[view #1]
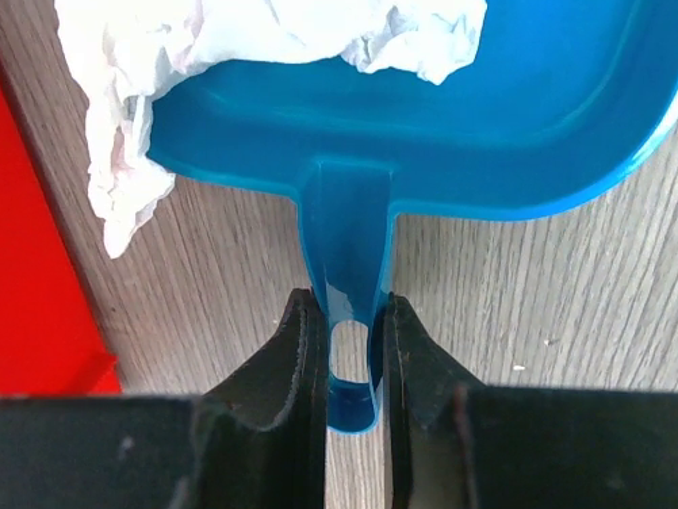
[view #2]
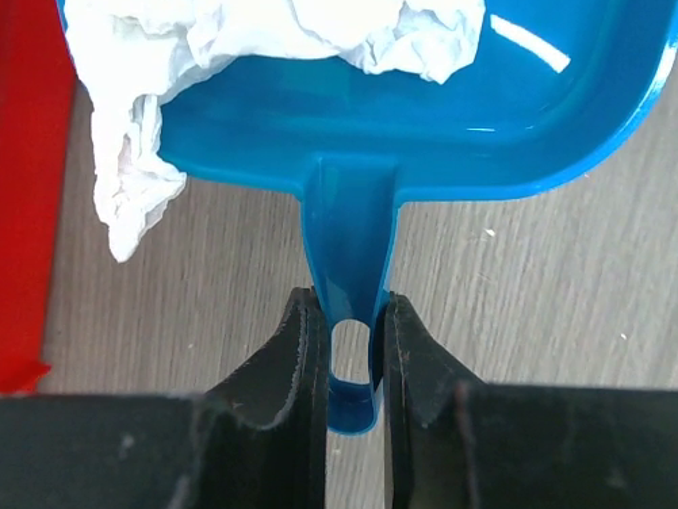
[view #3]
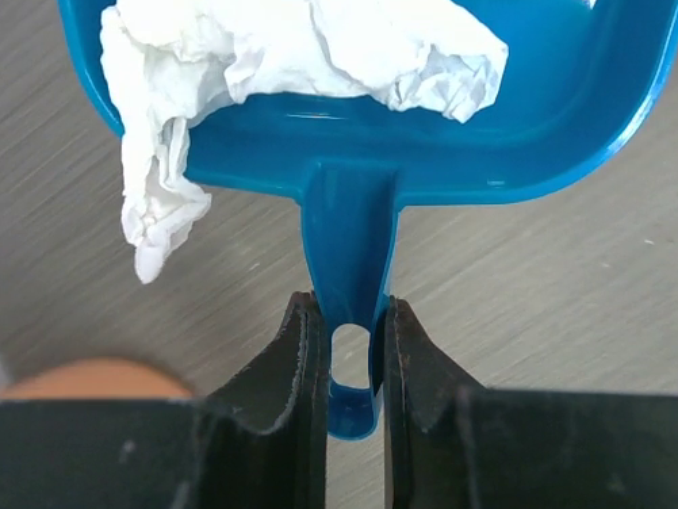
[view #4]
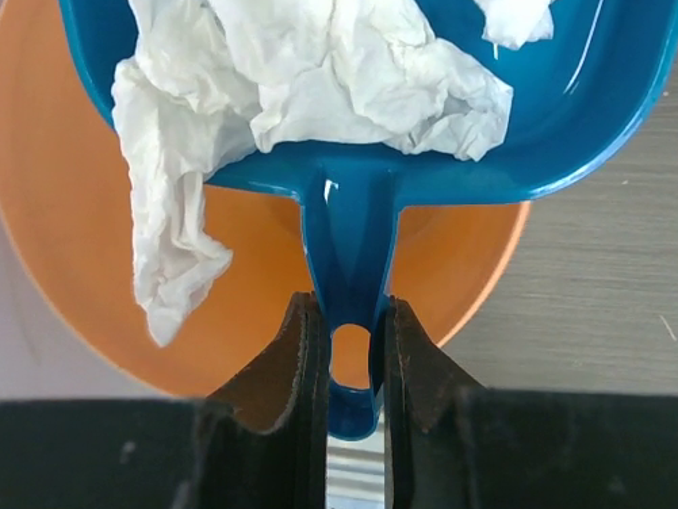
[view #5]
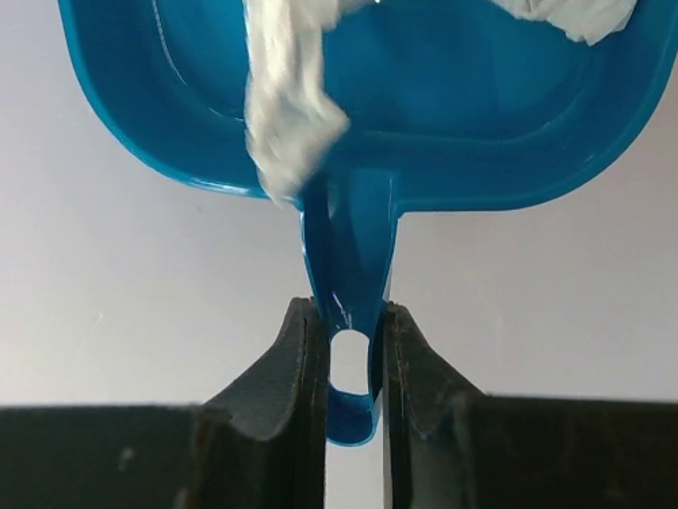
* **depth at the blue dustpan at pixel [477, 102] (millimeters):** 111
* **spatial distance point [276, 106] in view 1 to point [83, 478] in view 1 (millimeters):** 102
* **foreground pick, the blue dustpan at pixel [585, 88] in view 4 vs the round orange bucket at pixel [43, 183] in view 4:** blue dustpan
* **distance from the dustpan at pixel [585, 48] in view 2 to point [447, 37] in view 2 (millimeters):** 31
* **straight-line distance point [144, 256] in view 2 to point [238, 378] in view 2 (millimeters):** 174
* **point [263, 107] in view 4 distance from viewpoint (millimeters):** 105
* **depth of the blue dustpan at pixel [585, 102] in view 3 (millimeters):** 101
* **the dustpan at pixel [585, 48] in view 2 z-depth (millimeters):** 104
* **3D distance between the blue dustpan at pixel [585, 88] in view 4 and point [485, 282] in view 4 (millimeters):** 118
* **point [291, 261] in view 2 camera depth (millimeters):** 239
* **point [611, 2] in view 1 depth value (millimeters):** 97
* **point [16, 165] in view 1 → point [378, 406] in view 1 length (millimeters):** 118
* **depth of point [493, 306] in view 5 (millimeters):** 248
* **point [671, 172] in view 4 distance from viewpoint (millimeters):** 402
